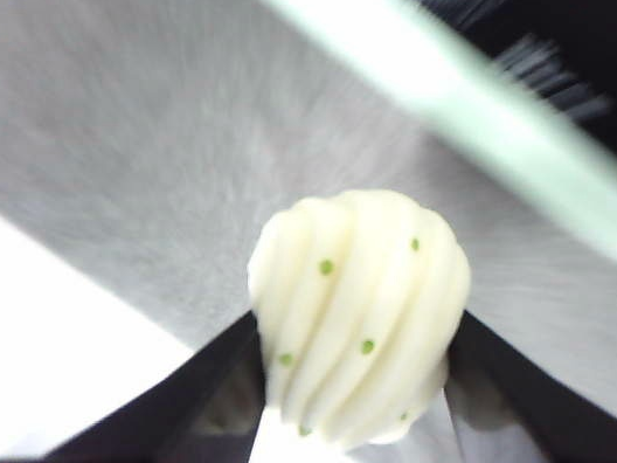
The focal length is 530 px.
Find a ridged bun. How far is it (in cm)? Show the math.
Pixel: (359, 262)
Edges: (345, 192), (385, 443)
Apparent span = sqrt((385 - 345)^2 + (443 - 192)^2) = 254 px
Real span ≈ 5.0 cm
Depth = focal length * real span / apparent span = 530 * 5.0 / 254 = 10.4 cm
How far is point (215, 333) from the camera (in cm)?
22.3
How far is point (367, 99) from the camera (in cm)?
19.5
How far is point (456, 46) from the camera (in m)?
0.134
